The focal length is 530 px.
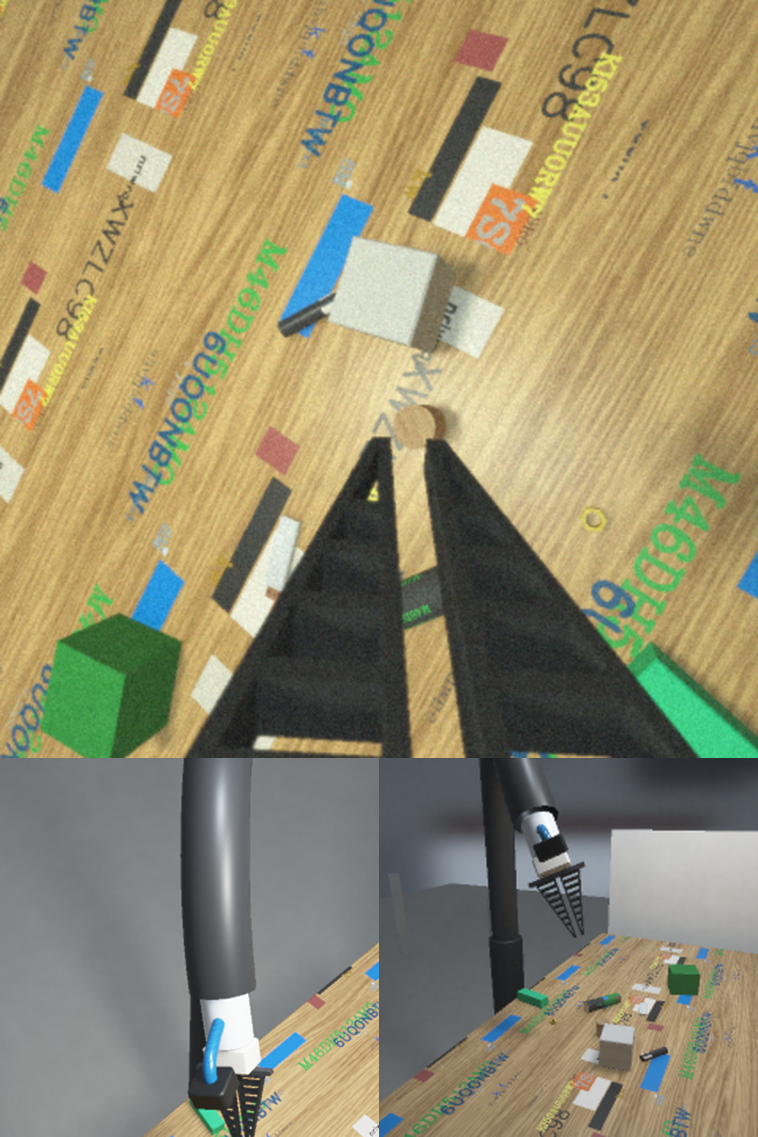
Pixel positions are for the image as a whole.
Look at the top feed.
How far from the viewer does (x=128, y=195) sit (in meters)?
0.361

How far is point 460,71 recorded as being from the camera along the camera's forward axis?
283 mm

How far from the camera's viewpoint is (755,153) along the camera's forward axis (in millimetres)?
237

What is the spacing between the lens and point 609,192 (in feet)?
0.839

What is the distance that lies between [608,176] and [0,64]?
1.647 ft

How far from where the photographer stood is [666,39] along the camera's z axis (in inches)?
9.83

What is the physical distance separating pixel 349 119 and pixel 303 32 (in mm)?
74

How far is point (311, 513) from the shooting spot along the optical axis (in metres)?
0.302

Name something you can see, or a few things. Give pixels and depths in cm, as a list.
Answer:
- cylinder [420,425]: 25.7 cm
- plug [280,555]: 30.0 cm
- block [393,293]: 24.4 cm
- battery [305,316]: 29.7 cm
- nut [590,526]: 25.0 cm

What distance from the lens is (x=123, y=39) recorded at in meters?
0.372

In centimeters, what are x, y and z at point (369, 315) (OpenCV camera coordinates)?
(-0.5, -3.1, 24.8)

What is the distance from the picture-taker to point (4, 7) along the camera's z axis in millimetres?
424

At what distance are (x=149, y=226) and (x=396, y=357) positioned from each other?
0.671 ft

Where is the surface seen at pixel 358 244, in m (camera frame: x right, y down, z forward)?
(-0.010, -0.066, 0.251)

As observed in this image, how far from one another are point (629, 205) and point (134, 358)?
311mm
